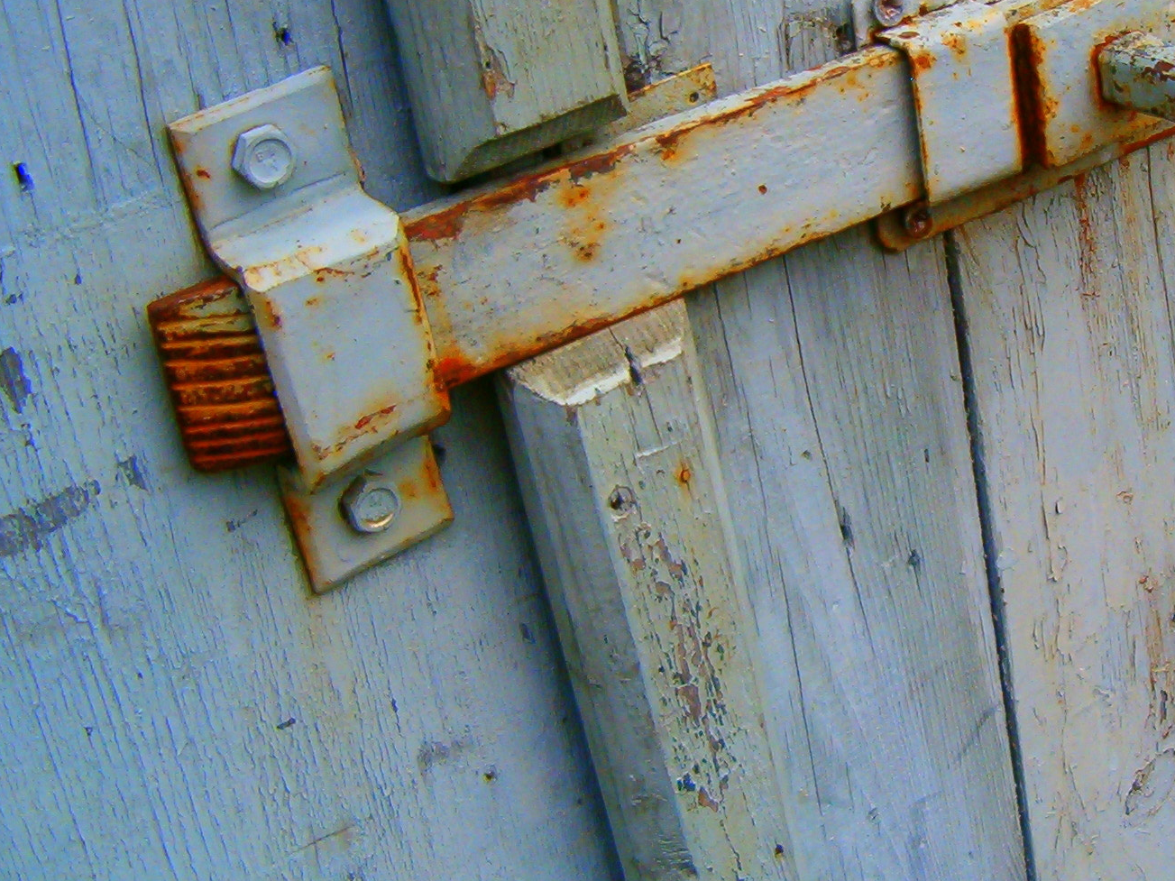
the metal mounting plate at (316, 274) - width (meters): 0.04
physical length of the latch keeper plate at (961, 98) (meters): 0.04
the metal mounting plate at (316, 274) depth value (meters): 0.45
